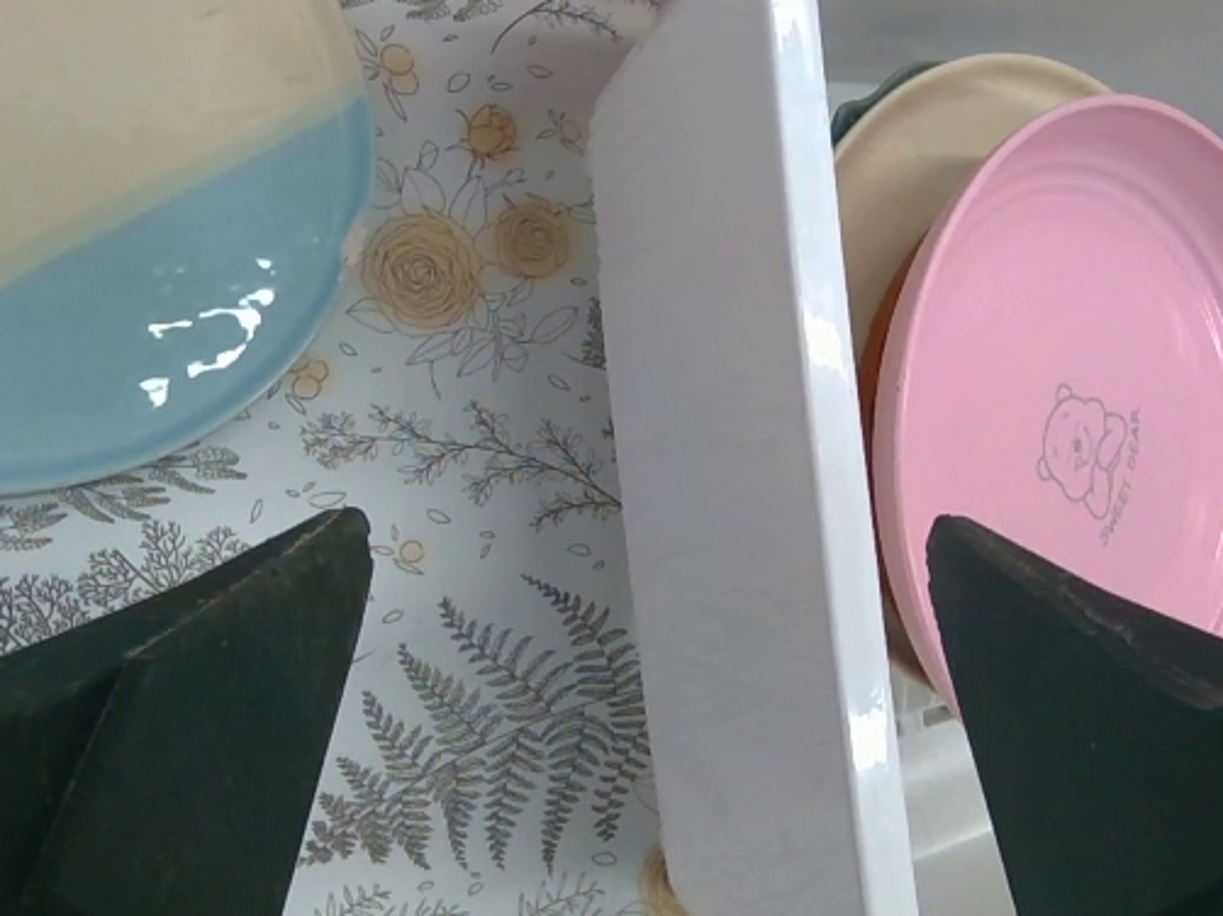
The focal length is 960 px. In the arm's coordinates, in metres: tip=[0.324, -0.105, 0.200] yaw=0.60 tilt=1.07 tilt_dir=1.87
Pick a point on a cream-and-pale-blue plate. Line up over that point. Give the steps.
Cream-and-pale-blue plate: pixel (135, 120)
Going straight down, the gripper lands at: (390, 533)
Gap right in the picture ~ -0.081 m
Gap up in the picture ~ 0.121 m
Picture right, in the arm's axes = (cos(yaw), sin(yaw)) = (cos(0.60), sin(0.60)) = (0.825, 0.565)
Picture up, in the arm's axes = (-sin(yaw), cos(yaw)) = (-0.565, 0.825)
Move = gap right * picture right + gap up * picture up = -0.081 * (0.825, 0.565) + 0.121 * (-0.565, 0.825) = (-0.135, 0.054) m
New position = tip + move = (0.324, -0.105) + (-0.135, 0.054) = (0.189, -0.051) m
Distance to move = sqrt((-0.135)**2 + 0.054**2) = 0.145 m
Lined up to begin with (within 0.02 m)? 0.145 >= 0.02, so no
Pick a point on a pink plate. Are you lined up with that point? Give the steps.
Pink plate: pixel (1104, 373)
Going straight down, the gripper lands at: (390, 533)
Gap right in the picture ~ 0.179 m
Gap up in the picture ~ 0.048 m
Picture right, in the arm's axes = (cos(yaw), sin(yaw)) = (cos(0.60), sin(0.60)) = (0.825, 0.565)
Picture up, in the arm's axes = (-sin(yaw), cos(yaw)) = (-0.565, 0.825)
Move = gap right * picture right + gap up * picture up = 0.179 * (0.825, 0.565) + 0.048 * (-0.565, 0.825) = (0.121, 0.141) m
New position = tip + move = (0.324, -0.105) + (0.121, 0.141) = (0.445, 0.036) m
Distance to move = sqrt(0.121**2 + 0.141**2) = 0.186 m
Lined up (within 0.02 m)? 0.186 >= 0.02, so no
